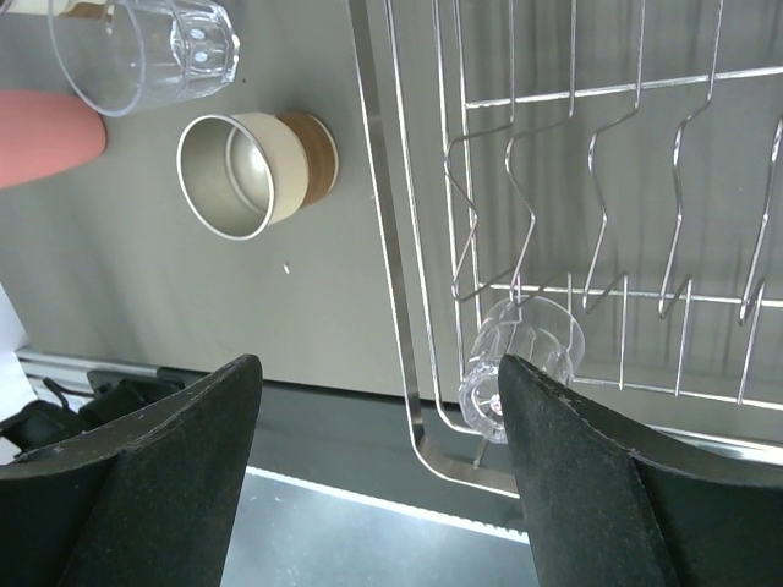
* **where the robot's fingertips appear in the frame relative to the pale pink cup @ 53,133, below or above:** below
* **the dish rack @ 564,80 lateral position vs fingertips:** right by 0.099 m
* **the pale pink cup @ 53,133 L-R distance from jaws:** left by 0.280 m
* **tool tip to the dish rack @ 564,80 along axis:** 0.178 m
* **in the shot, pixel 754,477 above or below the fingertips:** below
